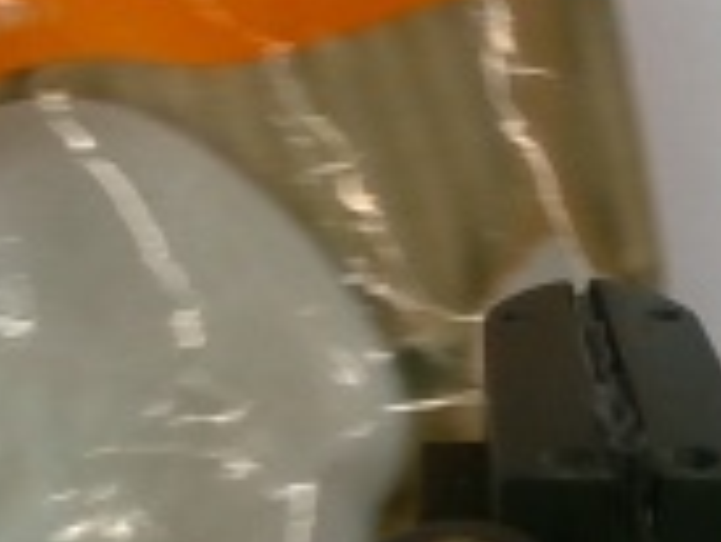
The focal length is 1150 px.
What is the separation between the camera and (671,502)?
7.5 cm

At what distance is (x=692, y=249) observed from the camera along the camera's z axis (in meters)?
0.169

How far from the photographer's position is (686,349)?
0.094m

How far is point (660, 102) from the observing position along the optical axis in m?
0.181

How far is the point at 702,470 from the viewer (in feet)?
0.248

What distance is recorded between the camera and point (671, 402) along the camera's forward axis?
85 mm
